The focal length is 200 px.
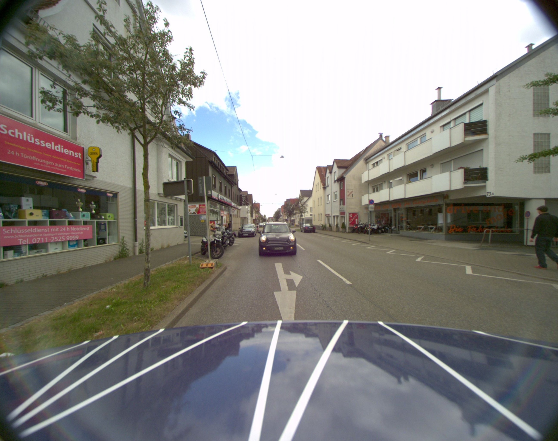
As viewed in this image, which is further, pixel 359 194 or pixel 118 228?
pixel 359 194

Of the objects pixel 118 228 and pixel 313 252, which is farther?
pixel 313 252

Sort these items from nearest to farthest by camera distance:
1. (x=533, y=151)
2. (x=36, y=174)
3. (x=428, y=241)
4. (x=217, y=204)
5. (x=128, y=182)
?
(x=36, y=174) → (x=128, y=182) → (x=533, y=151) → (x=428, y=241) → (x=217, y=204)

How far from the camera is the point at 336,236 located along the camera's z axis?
21539mm

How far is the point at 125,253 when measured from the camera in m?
8.03

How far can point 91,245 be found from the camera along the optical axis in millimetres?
6787

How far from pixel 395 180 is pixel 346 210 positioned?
676 centimetres

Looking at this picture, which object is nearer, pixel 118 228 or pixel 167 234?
pixel 118 228

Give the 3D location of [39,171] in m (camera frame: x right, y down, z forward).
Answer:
(-6.03, -1.29, 4.92)

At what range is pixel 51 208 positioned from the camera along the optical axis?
8.41 meters

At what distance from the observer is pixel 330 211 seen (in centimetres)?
3188

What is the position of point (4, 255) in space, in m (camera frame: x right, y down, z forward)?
(-6.90, 0.82, 4.92)

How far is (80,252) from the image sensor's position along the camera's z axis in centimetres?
636

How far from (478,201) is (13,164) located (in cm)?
2232

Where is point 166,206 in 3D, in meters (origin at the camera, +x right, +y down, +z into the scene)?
(-6.80, -0.98, 11.71)

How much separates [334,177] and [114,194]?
27184 mm

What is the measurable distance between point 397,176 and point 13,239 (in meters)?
23.7

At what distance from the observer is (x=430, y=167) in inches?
604

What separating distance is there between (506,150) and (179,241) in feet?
65.4

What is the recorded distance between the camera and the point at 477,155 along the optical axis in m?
11.9

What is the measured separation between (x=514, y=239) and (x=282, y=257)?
17521 millimetres

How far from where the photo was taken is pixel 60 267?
567 cm

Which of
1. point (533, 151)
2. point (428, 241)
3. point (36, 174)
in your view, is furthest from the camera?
point (428, 241)
